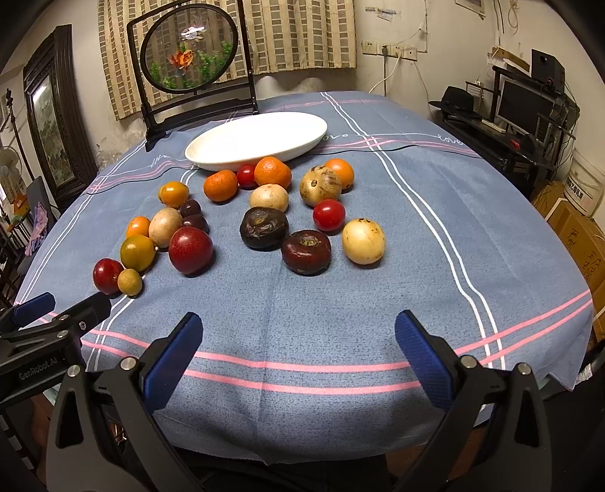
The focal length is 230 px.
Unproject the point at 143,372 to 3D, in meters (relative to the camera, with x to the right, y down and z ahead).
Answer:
(-0.053, 0.042, 0.057)

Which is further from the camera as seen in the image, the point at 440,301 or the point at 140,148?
the point at 140,148

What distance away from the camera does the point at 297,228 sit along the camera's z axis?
0.228 m

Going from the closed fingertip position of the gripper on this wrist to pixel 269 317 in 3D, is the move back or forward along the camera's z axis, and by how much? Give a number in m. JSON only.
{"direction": "forward", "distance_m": 0.025}

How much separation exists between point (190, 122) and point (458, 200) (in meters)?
0.706

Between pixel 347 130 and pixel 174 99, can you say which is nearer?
pixel 347 130

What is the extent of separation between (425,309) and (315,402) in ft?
0.319

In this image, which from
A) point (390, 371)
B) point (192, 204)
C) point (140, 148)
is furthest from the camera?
point (140, 148)

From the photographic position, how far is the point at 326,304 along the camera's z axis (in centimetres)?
16.0

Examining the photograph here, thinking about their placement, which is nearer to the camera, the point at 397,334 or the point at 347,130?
the point at 397,334

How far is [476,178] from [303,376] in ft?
1.165

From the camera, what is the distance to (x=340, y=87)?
41.81 inches

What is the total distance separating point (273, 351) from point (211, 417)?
0.191ft

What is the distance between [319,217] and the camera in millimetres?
210

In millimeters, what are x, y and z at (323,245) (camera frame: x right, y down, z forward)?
(19, -1, 187)

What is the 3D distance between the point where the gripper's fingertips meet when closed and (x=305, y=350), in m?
0.027

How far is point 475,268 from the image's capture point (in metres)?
0.165

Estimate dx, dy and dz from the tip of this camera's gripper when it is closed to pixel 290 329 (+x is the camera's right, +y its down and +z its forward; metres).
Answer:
(-0.007, 0.017, 0.015)

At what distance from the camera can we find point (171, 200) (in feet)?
0.876

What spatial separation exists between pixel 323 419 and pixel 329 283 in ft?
0.334

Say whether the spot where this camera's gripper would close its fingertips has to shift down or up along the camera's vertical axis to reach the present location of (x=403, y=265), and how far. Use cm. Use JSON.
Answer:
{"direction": "up", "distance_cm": 2.1}

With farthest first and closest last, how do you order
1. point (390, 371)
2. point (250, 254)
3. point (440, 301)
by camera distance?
point (250, 254)
point (440, 301)
point (390, 371)

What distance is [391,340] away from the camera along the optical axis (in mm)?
131

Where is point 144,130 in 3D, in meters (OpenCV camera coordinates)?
(-0.998, -0.755, 1.113)

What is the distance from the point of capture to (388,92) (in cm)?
106.2

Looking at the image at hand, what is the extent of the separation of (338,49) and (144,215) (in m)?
1.156

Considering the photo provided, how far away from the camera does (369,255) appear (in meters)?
0.172
